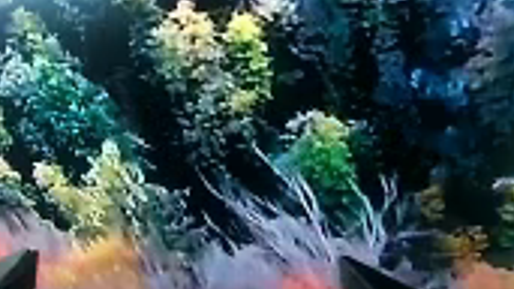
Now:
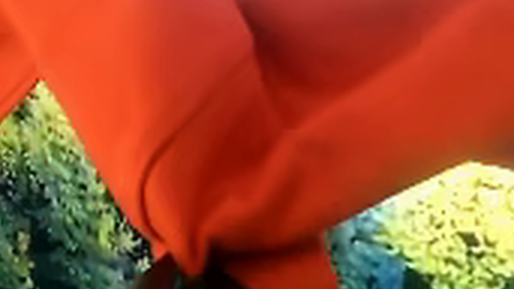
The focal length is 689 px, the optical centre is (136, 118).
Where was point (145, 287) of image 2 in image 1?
on the gripper
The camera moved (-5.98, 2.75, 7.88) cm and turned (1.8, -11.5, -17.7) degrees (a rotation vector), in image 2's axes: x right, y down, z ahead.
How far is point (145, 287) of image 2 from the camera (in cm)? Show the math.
In image 1: it moves with the camera, so can't triangulate
Depth by eye: about 13.6 cm
